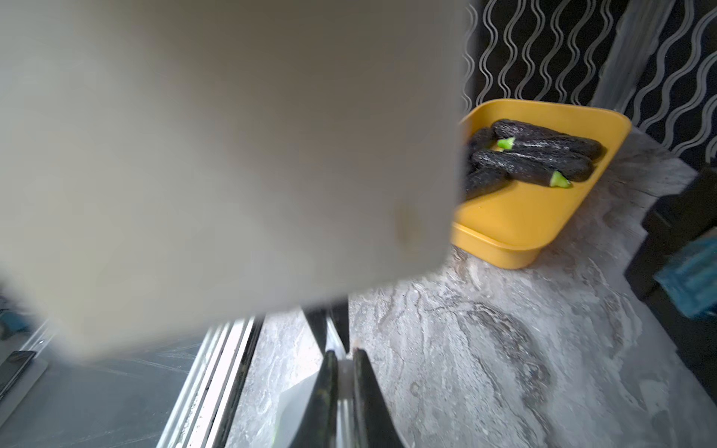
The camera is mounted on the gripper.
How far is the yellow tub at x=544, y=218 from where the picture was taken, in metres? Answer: About 0.399 metres.
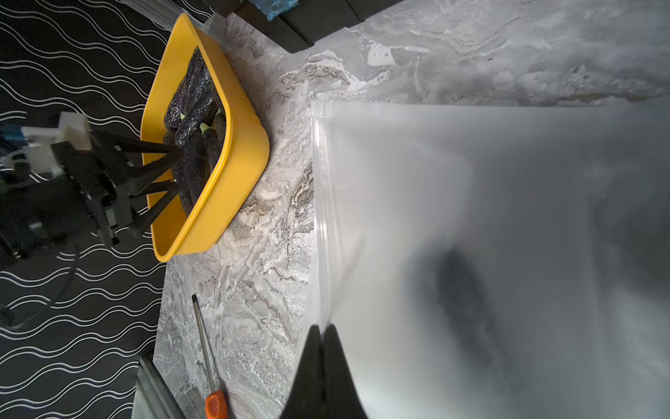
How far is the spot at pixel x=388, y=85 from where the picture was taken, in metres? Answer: About 0.213 metres.
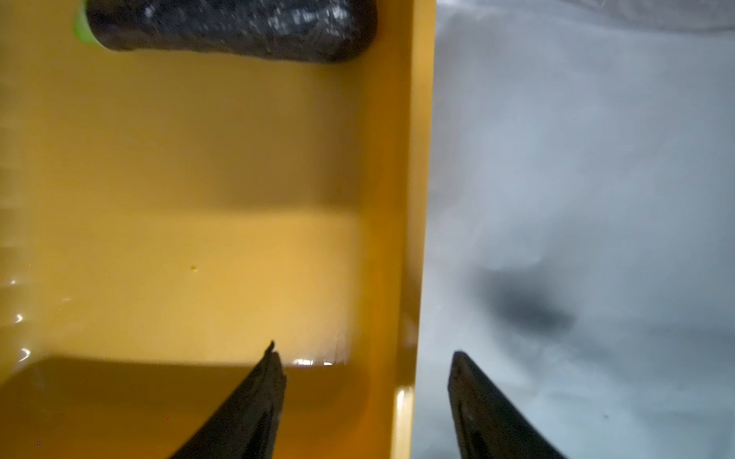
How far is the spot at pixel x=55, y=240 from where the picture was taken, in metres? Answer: About 0.156 metres.
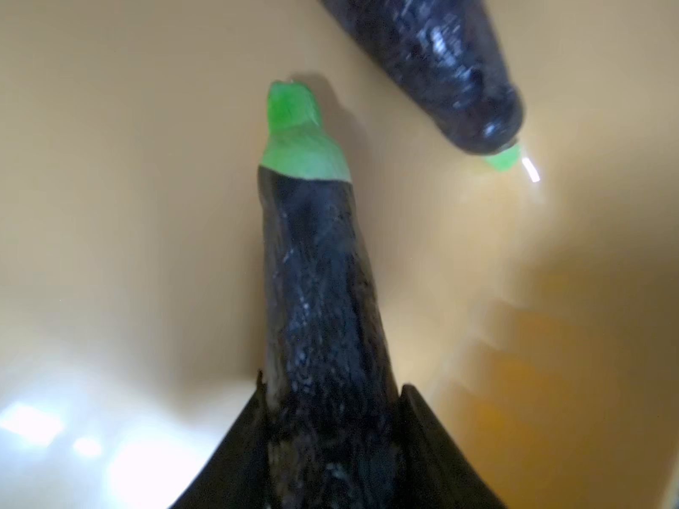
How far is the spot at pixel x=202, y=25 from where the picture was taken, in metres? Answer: About 0.084 metres.
